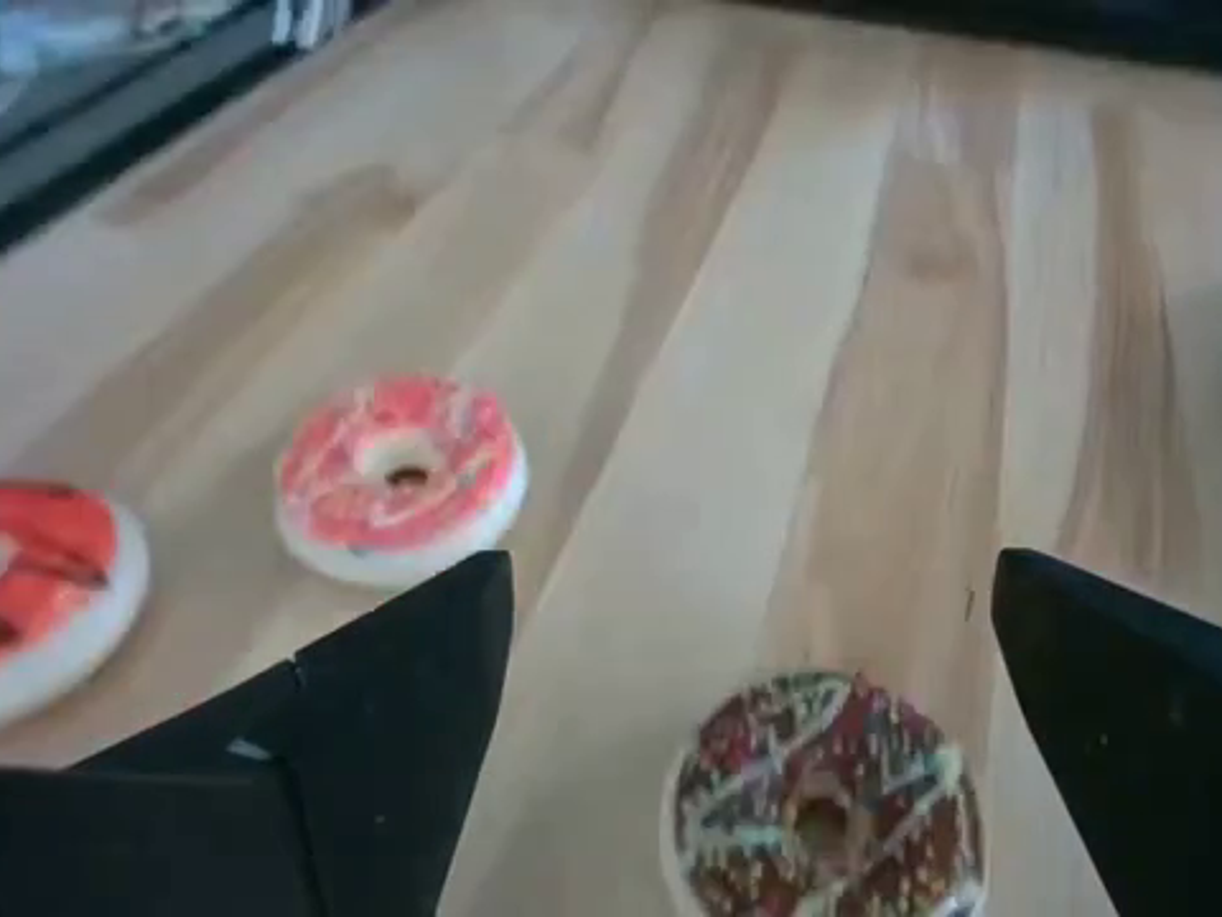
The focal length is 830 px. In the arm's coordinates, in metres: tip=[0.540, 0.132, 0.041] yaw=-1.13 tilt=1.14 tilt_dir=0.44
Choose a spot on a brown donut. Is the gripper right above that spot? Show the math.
Brown donut: at (821, 803)
Where the gripper would land: (764, 705)
Error right in the picture: about 0.007 m
Error up in the picture: about -0.015 m
Picture right, in the arm's axes = (cos(yaw), sin(yaw)) = (cos(-1.13), sin(-1.13)) = (0.427, -0.904)
Picture up, in the arm's axes = (-sin(yaw), cos(yaw)) = (0.904, 0.427)
Move = error right * picture right + error up * picture up = 0.007 * (0.427, -0.904) + (-0.015) * (0.904, 0.427) = (-0.011, -0.013) m
Target = tip + move = (0.540, 0.132) + (-0.011, -0.013) = (0.529, 0.119) m
Distance to move = sqrt((-0.011)^2 + (-0.013)^2) = 0.017 m
Lined up (within 0.02 m)? 0.017 < 0.02, so yes
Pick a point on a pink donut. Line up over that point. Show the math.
Pink donut: at (403, 475)
Where the gripper would land: (764, 705)
Error right in the picture: about -0.068 m
Error up in the picture: about 0.050 m
Picture right, in the arm's axes = (cos(yaw), sin(yaw)) = (cos(-1.13), sin(-1.13)) = (0.427, -0.904)
Picture up, in the arm's axes = (-sin(yaw), cos(yaw)) = (0.904, 0.427)
Move = error right * picture right + error up * picture up = -0.068 * (0.427, -0.904) + 0.050 * (0.904, 0.427) = (0.016, 0.083) m
Target = tip + move = (0.540, 0.132) + (0.016, 0.083) = (0.556, 0.215) m
Distance to move = sqrt(0.016^2 + 0.083^2) = 0.085 m
Lined up before the move (within 0.02 m)? 0.085 >= 0.02, so no
